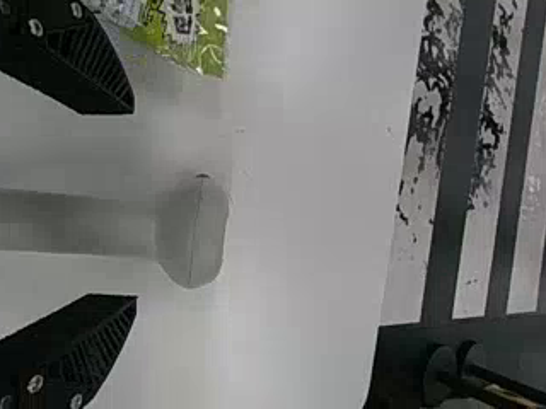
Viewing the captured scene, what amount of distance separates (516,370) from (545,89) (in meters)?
2.025

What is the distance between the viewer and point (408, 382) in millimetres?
1828

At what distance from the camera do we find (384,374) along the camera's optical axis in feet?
5.592

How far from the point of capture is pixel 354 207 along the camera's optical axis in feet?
1.236

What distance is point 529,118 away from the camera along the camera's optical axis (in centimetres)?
249.8

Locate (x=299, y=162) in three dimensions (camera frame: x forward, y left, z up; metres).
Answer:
(0.330, -0.023, 0.037)

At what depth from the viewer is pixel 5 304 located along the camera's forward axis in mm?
208

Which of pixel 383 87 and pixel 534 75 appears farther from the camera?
pixel 534 75

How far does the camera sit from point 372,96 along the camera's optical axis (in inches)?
15.02

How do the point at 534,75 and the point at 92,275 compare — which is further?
the point at 534,75

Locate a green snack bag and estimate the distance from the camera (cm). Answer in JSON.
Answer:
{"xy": [191, 33], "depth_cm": 23.2}

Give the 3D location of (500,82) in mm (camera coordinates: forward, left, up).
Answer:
(2208, -1358, 729)

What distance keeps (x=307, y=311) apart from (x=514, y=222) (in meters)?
2.626

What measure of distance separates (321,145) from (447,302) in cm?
197.8

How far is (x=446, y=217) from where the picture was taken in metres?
1.937

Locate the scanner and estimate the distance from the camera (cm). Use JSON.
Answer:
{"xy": [191, 230], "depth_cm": 26.4}

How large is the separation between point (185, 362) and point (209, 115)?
0.187 metres

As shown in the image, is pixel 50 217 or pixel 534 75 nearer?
pixel 50 217

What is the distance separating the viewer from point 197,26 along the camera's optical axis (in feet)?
0.767
